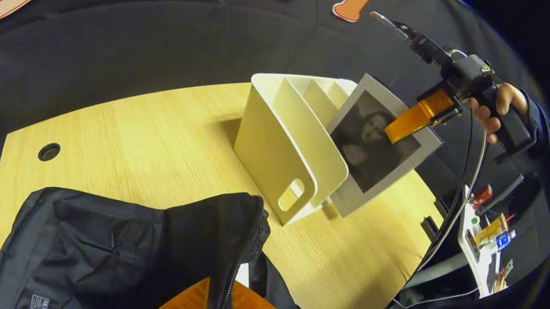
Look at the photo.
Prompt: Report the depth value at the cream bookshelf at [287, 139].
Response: 36.0 centimeters

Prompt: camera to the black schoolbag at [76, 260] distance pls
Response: 20.0 centimeters

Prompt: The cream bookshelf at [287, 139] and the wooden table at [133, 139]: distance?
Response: 34.2 centimeters

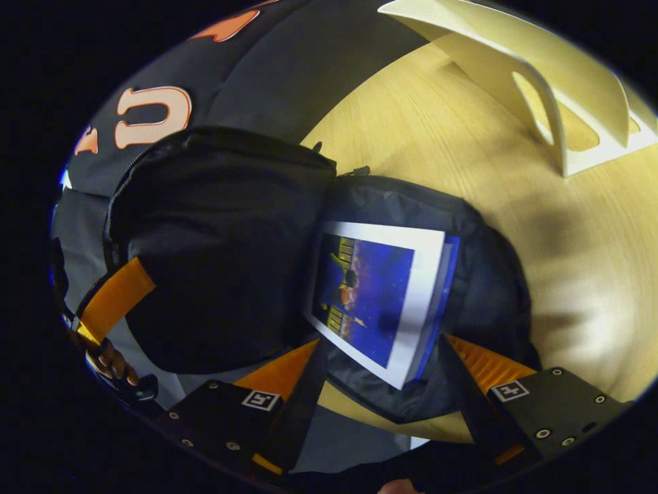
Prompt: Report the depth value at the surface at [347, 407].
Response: 27.7 centimeters

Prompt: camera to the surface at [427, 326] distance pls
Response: 15.5 centimeters

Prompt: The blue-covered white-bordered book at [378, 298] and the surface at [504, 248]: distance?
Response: 12.3 centimeters

